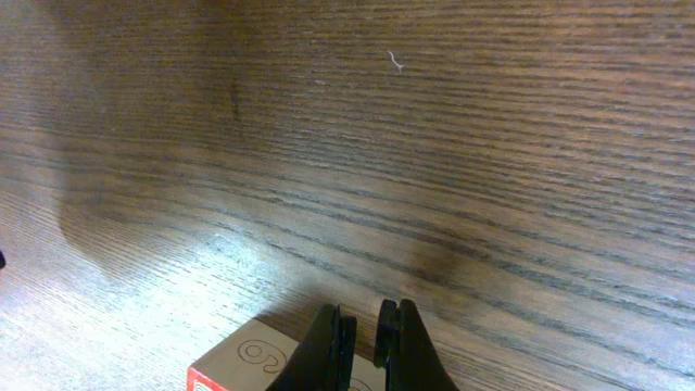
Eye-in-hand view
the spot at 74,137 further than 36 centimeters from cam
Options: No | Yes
No

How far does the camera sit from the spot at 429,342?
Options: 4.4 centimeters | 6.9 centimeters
6.9 centimeters

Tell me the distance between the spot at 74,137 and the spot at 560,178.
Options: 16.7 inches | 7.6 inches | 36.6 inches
7.6 inches

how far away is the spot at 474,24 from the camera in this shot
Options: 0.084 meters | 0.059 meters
0.084 meters

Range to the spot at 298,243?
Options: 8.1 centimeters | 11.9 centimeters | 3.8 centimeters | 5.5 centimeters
11.9 centimeters

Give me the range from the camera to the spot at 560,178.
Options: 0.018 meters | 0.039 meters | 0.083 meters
0.083 meters

